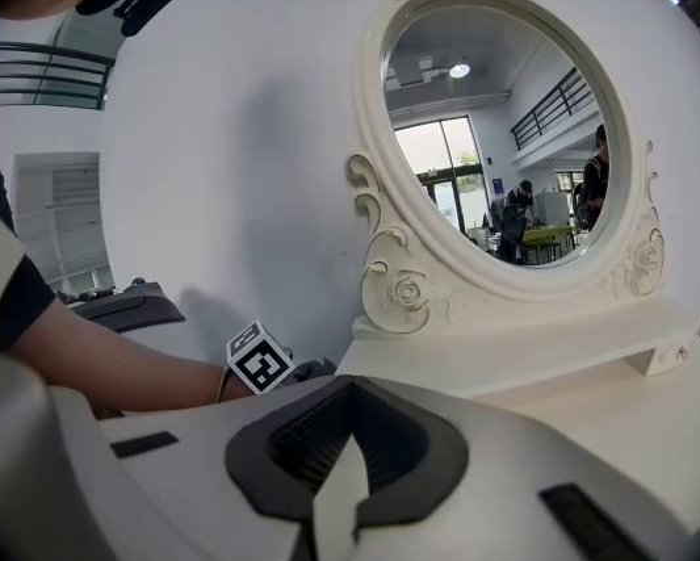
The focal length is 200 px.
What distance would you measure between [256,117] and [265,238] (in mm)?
271

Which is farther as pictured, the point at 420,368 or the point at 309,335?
the point at 309,335

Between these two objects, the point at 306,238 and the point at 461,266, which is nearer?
the point at 461,266

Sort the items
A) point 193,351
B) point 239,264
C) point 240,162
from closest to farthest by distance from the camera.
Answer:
point 240,162 → point 239,264 → point 193,351

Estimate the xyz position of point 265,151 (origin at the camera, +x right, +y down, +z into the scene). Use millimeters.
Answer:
(-176, -269, 357)

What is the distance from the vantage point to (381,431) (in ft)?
0.252

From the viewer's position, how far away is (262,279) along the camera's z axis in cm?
45.0

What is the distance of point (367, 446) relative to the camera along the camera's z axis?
8.7 centimetres

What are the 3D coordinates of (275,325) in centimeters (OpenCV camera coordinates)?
(-18.8, 11.2, 47.7)

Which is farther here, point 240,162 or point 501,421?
point 240,162

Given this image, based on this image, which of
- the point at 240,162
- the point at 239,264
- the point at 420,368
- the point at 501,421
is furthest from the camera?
the point at 239,264

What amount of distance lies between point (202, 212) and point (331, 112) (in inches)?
16.36

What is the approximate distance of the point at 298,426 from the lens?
0.065m

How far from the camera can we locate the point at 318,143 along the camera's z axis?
324 mm

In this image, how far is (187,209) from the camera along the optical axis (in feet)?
1.556

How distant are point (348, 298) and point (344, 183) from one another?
22.0 centimetres

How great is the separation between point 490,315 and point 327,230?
328 millimetres

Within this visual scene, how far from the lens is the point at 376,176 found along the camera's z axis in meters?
0.279

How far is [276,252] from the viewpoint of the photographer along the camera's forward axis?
1.374 feet

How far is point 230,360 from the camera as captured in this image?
221 mm

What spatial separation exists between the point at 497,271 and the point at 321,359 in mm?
412

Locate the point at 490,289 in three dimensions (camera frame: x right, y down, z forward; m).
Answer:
(0.218, 0.014, 0.272)

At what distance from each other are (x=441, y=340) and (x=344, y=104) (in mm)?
448
